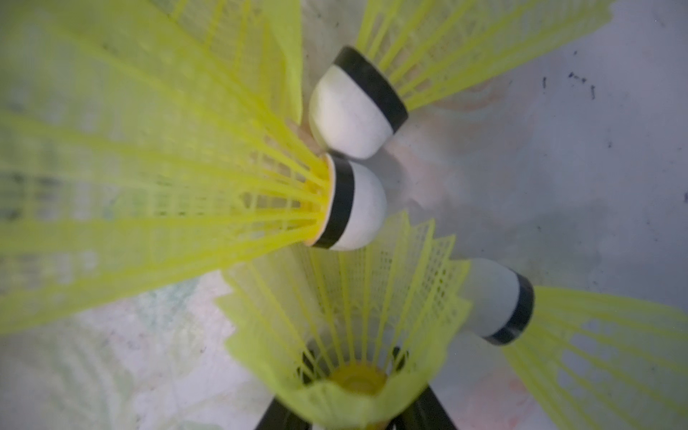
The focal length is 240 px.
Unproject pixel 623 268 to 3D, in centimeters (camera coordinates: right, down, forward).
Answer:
(14.4, 2.3, 12.4)

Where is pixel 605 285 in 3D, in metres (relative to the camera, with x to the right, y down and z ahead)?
(0.133, 0.031, 0.123)

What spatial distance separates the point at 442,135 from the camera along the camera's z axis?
3.87 inches

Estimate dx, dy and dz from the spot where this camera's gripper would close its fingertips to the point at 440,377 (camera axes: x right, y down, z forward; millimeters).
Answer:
(43, 17, 16)

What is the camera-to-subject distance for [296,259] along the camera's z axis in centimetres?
9.0

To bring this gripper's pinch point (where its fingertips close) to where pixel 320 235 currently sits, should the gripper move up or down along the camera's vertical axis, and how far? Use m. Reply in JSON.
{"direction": "up", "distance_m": 0.046}

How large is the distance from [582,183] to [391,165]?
0.315 ft

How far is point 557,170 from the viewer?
4.34 inches

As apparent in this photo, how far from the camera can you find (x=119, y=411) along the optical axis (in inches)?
3.43

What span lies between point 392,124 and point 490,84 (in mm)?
56

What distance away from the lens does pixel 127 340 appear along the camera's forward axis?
85 mm

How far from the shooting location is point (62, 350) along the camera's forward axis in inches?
3.22

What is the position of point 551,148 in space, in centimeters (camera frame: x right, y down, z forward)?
(9.3, -3.0, 10.8)

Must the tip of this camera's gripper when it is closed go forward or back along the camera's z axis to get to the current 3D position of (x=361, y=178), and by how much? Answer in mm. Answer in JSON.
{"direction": "back", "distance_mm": 19}

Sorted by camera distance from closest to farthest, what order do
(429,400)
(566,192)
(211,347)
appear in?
(429,400)
(211,347)
(566,192)

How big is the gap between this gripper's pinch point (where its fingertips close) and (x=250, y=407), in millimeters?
43

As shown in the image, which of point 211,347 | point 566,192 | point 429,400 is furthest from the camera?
point 566,192

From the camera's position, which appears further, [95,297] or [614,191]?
[614,191]

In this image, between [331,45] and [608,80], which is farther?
[608,80]

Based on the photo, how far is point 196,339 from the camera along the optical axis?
0.292 feet

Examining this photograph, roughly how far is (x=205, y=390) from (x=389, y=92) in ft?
0.389

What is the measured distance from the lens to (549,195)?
0.111 m

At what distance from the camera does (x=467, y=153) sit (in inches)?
3.98

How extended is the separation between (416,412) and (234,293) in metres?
0.069

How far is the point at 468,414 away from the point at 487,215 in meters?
0.090

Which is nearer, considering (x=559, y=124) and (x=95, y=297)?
(x=95, y=297)

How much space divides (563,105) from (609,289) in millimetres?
91
